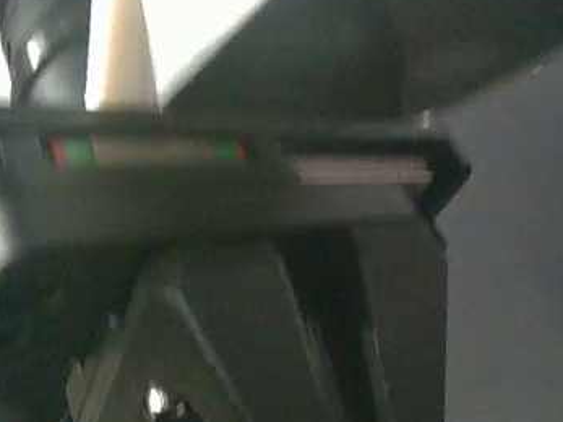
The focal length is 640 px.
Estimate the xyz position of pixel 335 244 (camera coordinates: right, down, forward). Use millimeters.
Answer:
(9, 6, 105)

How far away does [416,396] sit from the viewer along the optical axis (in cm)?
9.6

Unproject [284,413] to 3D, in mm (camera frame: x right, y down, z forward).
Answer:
(0, 28, 86)

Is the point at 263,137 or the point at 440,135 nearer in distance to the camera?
the point at 263,137

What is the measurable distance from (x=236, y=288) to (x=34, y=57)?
0.252 feet

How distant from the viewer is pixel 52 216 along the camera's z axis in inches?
3.27

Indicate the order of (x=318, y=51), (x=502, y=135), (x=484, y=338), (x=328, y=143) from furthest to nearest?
(x=502, y=135) → (x=484, y=338) → (x=328, y=143) → (x=318, y=51)

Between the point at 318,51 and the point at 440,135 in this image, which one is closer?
the point at 318,51

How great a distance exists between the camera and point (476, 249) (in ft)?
1.03

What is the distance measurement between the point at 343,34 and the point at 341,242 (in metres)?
0.04

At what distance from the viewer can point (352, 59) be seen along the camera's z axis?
0.07 meters

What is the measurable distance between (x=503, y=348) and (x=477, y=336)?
0.59 inches

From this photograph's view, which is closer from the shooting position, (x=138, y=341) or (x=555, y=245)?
(x=138, y=341)

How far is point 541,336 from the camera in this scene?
0.845ft

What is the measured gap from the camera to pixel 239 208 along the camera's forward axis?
0.314 feet

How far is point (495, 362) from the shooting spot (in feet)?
0.87

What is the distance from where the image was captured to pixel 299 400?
3.45 inches

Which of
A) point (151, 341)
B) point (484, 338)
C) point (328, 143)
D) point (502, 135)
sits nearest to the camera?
point (151, 341)

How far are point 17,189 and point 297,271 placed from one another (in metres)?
0.04

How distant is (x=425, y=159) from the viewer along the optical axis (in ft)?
0.43

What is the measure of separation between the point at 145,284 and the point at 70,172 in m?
0.02

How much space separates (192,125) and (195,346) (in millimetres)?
35

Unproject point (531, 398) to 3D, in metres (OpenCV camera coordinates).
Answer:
(0.101, 0.076, 0.243)
